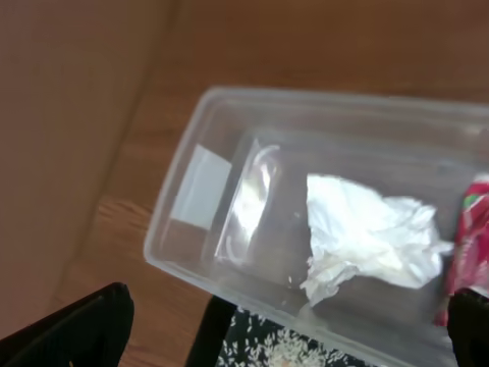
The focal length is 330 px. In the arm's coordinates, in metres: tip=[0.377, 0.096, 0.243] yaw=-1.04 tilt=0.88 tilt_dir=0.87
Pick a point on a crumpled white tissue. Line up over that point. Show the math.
Crumpled white tissue: at (374, 240)
Spot straight below the gripper: (390, 306)
Error right in the image ≈ -0.005 m
Error up in the image ≈ 0.056 m
Image right, in the arm's axes = (cos(yaw), sin(yaw)) = (cos(-1.04), sin(-1.04)) = (0.506, -0.862)
Image up, in the arm's axes = (-sin(yaw), cos(yaw)) = (0.862, 0.506)
Move = error right · image right + error up · image up = -0.005 · (0.506, -0.862) + 0.056 · (0.862, 0.506) = (0.046, 0.033) m
Target = tip + move = (0.377, 0.096) + (0.046, 0.033) = (0.423, 0.129) m
Distance to move = √(0.046² + 0.033²) = 0.057 m
Already lined up (within 0.02 m)? 0.057 ≥ 0.02, so no
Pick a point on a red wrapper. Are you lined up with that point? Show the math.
Red wrapper: at (480, 240)
Spot straight below the gripper: (390, 306)
Error right in the image ≈ 0.081 m
Error up in the image ≈ 0.052 m
Image right, in the arm's axes = (cos(yaw), sin(yaw)) = (cos(-1.04), sin(-1.04)) = (0.506, -0.862)
Image up, in the arm's axes = (-sin(yaw), cos(yaw)) = (0.862, 0.506)
Move = error right · image right + error up · image up = 0.081 · (0.506, -0.862) + 0.052 · (0.862, 0.506) = (0.086, -0.044) m
Target = tip + move = (0.377, 0.096) + (0.086, -0.044) = (0.463, 0.052) m
Distance to move = √(0.086² + (-0.044)²) = 0.097 m
Lined up (within 0.02 m)? 0.097 ≥ 0.02, so no
